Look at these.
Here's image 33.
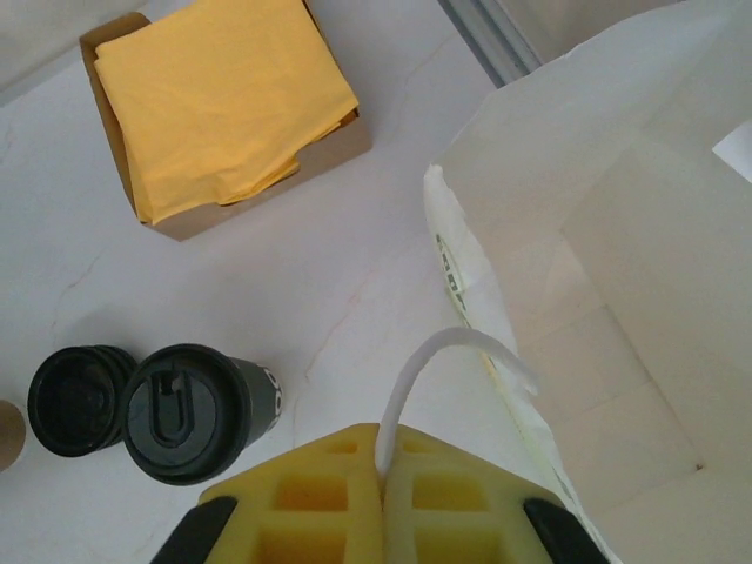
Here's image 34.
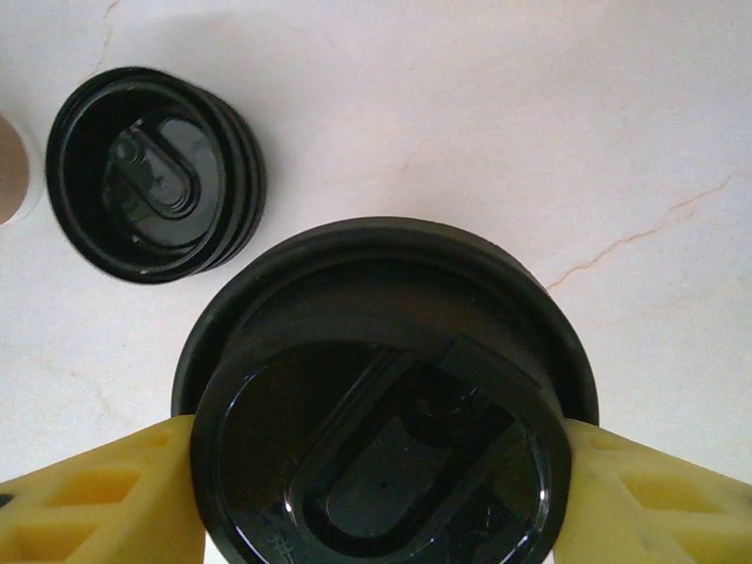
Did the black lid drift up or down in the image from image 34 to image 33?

Down.

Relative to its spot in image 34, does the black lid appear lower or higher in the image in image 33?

Lower.

